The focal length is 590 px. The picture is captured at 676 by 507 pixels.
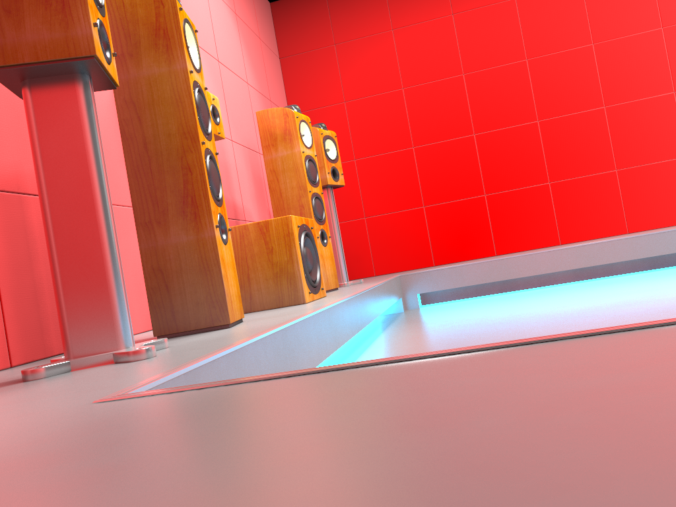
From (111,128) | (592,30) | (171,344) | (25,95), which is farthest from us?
(592,30)

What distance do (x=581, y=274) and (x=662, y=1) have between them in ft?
7.37

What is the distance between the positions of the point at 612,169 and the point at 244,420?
4659mm

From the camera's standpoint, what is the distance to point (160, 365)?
1.04m

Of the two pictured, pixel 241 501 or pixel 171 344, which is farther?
pixel 171 344

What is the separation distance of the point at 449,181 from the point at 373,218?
0.69m

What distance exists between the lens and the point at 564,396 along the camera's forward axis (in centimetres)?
41

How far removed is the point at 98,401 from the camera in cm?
74

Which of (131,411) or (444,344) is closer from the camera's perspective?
(131,411)

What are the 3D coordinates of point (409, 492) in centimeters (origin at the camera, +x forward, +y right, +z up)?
(29, 4, -12)

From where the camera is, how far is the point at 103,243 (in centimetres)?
128

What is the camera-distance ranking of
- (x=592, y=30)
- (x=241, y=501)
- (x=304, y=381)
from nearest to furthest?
(x=241, y=501) < (x=304, y=381) < (x=592, y=30)

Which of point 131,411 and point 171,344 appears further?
point 171,344

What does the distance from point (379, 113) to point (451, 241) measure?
122cm

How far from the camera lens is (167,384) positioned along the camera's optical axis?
2.88ft

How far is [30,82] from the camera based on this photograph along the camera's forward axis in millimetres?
1272

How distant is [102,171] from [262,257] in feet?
3.63

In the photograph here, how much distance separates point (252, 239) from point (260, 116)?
1.09m

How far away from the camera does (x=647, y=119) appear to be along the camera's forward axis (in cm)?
447

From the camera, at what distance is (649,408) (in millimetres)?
354

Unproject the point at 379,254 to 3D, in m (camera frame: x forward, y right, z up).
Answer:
(4.92, 0.35, -0.01)

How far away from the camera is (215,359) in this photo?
1047 millimetres

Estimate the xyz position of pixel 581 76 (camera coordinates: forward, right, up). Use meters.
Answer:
(4.57, 1.90, 1.38)
